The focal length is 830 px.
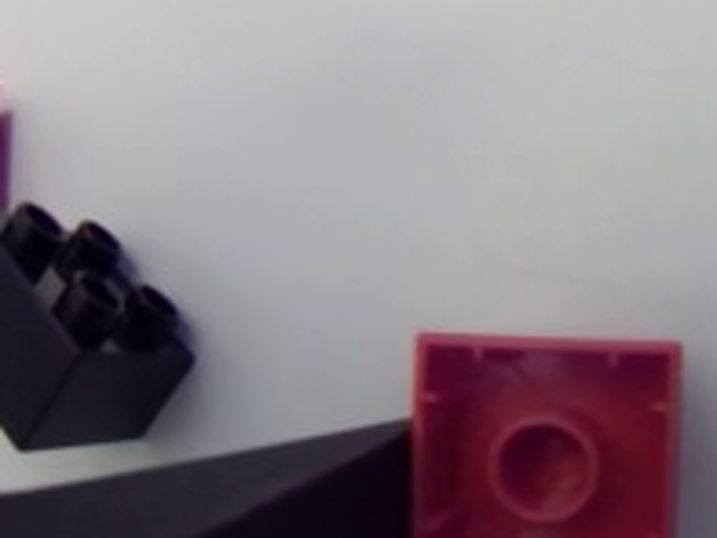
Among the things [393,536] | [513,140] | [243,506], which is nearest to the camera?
[243,506]

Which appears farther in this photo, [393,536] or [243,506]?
[393,536]

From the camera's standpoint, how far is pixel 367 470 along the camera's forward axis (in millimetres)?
87

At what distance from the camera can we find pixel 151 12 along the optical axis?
14.7 centimetres

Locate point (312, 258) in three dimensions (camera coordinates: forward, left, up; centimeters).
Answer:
(13.0, 0.7, 0.2)

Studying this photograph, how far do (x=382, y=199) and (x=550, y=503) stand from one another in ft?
0.173

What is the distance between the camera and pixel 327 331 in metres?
0.128

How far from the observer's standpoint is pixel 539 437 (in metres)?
0.101

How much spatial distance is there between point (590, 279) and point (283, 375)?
50 millimetres

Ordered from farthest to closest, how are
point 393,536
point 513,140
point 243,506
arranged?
point 513,140 → point 393,536 → point 243,506

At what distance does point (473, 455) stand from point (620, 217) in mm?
41

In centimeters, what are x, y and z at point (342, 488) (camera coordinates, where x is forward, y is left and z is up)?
(8.1, 0.2, -2.2)

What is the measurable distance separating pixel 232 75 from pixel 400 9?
3.1 centimetres

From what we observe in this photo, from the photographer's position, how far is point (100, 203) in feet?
0.478

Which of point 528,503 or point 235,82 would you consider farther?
point 235,82

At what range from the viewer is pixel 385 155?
0.128 m

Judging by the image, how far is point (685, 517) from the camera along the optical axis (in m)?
0.108

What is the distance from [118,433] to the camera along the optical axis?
0.131m

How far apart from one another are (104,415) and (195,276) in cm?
2.8

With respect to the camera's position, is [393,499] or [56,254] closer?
[393,499]

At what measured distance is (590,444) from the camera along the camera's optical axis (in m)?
0.097

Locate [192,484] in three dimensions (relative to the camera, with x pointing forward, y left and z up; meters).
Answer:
(0.072, 0.016, -0.019)

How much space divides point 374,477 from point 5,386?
5.8cm
